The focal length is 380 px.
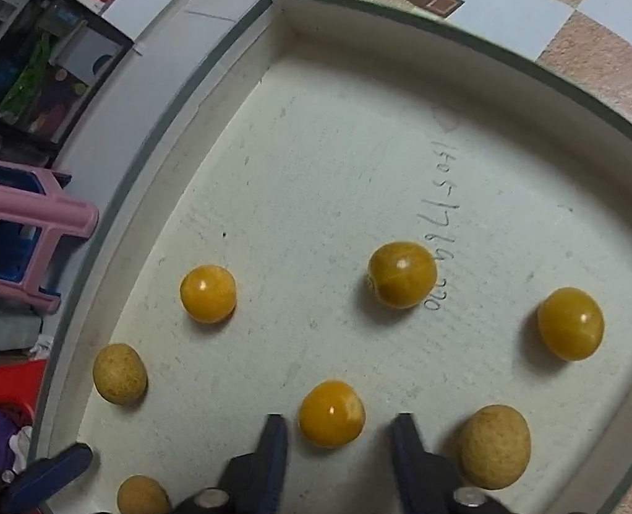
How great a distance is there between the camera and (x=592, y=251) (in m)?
0.111

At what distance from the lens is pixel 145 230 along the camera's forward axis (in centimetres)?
16.3

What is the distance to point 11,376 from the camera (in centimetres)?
60.9

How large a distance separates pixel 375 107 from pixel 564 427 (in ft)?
0.464

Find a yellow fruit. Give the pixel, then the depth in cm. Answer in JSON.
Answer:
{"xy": [332, 413], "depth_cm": 11.4}

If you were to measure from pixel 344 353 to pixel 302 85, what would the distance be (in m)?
0.118

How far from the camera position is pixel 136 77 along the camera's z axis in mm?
1118

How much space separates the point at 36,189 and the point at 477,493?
4.243 ft

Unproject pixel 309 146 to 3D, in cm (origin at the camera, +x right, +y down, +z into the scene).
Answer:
(-0.3, -4.6, 15.3)

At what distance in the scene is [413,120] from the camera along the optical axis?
14.0 centimetres

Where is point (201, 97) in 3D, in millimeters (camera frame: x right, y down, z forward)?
(-49, -71, 150)

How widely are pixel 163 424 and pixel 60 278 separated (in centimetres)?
116.3

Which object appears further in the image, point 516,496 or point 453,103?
point 453,103

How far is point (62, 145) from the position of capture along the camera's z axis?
112.8 cm

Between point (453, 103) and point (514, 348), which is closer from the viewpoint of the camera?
point (514, 348)

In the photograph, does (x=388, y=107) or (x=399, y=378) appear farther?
(x=388, y=107)

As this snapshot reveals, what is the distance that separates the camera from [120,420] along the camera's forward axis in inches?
6.38

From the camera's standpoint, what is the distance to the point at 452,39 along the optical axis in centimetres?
11.4
